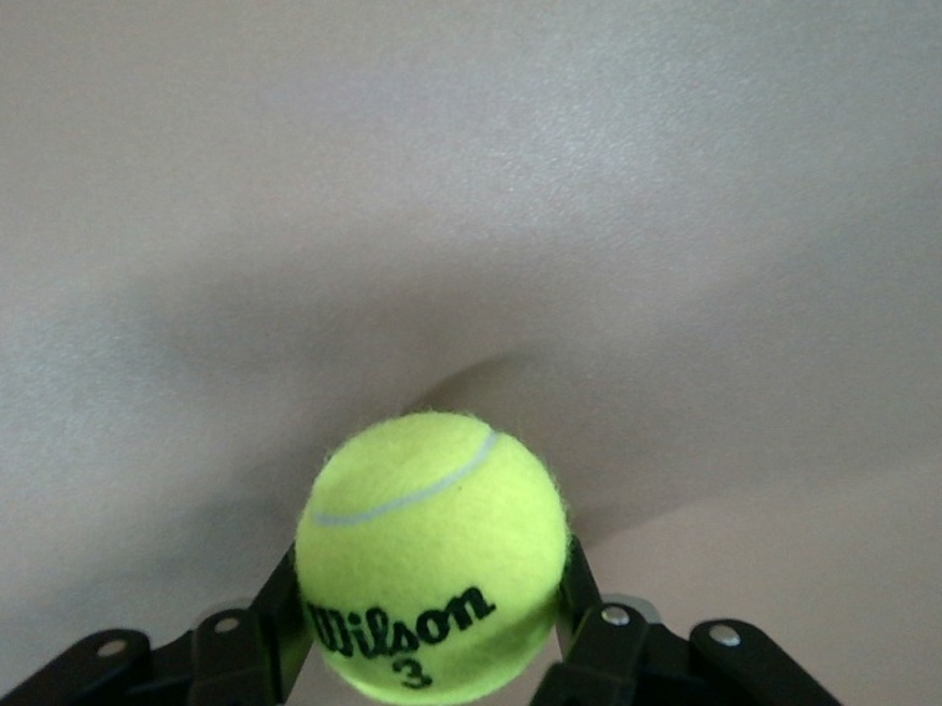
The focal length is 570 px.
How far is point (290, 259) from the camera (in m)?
0.158
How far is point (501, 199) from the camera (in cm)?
15.7
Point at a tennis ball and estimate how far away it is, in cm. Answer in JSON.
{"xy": [433, 537], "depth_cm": 11.4}
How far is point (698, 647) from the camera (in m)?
0.107
